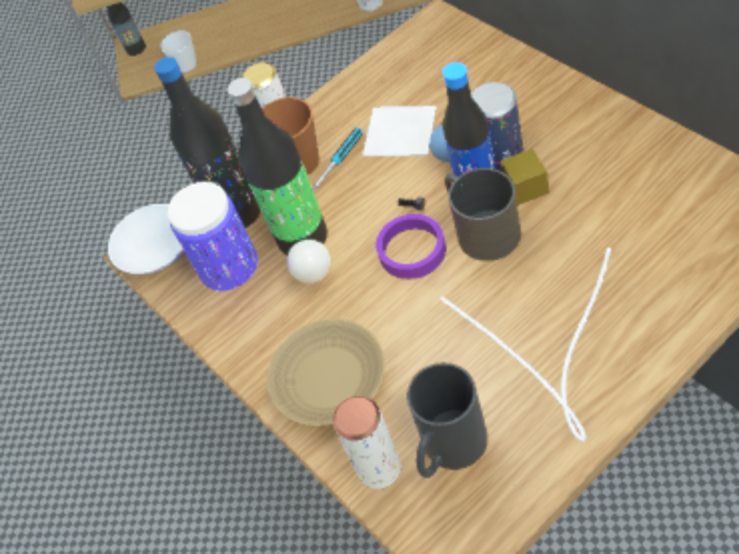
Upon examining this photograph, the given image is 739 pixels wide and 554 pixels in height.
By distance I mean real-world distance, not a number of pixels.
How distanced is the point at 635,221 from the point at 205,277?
58.6cm

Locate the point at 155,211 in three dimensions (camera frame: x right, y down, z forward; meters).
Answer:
(-0.320, -0.099, 1.497)

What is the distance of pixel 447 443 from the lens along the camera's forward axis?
113.6 centimetres

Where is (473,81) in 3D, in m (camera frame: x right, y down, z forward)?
(0.162, -0.306, 1.551)

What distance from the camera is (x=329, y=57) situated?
265.9 centimetres

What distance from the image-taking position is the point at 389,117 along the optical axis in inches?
60.59

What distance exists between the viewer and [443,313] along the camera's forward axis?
4.322ft

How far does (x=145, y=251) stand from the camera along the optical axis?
1.480m

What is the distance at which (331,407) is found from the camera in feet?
4.158

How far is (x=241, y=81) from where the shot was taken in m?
1.206

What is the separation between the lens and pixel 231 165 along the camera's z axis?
137.8 cm

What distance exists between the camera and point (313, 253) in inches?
53.03

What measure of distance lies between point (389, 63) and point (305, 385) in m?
0.592

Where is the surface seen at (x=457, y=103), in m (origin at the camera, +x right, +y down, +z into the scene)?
(0.112, -0.222, 1.266)

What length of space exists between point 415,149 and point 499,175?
207mm

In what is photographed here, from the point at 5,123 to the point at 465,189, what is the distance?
1858mm

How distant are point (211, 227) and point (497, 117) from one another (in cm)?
40.7
